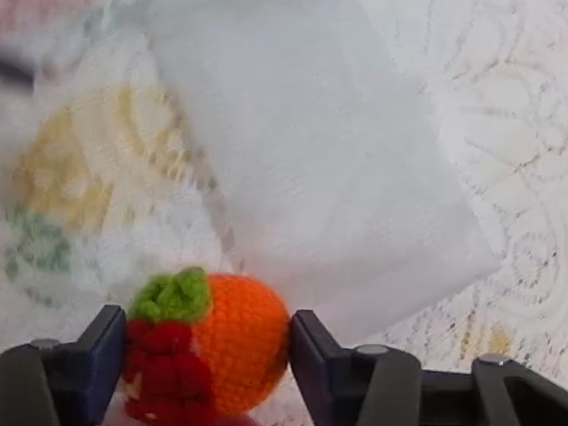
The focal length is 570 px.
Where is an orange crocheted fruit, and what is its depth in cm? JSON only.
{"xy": [241, 339], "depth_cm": 13.8}
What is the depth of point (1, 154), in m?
0.165
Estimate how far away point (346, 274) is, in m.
0.194
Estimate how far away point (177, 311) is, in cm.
13.9
